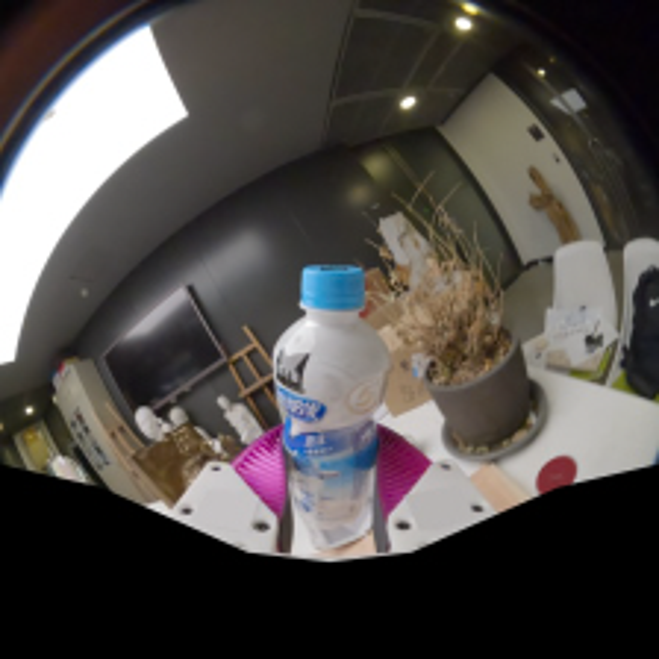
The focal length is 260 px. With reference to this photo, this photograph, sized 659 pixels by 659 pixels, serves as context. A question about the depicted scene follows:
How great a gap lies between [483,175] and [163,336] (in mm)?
4696

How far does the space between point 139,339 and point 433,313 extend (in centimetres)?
283.8

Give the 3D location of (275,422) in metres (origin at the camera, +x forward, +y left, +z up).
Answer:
(2.434, 0.565, -0.949)

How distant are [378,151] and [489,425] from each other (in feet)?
11.311

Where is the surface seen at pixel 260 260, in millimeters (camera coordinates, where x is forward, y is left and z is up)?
(2396, 693, 664)

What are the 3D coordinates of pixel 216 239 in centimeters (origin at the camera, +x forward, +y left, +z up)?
(233.5, 117.4, 90.3)

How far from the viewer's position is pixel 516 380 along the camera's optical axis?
1.207ft

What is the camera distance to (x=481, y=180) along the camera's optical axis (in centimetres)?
293.3

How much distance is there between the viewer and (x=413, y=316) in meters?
0.489

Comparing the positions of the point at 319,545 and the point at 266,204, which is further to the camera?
the point at 266,204

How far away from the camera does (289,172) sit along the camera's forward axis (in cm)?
239.2

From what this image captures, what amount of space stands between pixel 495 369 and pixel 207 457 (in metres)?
0.815

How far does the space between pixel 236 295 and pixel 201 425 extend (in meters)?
1.434

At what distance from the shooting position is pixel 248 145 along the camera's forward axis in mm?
1714

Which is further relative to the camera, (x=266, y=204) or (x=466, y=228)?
(x=466, y=228)

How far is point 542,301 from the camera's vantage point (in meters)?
2.071

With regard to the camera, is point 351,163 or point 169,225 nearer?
point 169,225

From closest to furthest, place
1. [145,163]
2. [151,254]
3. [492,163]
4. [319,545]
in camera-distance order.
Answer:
[319,545] → [145,163] → [151,254] → [492,163]

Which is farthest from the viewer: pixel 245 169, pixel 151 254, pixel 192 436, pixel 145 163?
pixel 151 254

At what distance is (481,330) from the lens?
407 millimetres

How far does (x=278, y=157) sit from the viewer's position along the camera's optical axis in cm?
217.1

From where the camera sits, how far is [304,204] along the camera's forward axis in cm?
242.2

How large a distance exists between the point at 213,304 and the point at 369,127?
8.859 ft
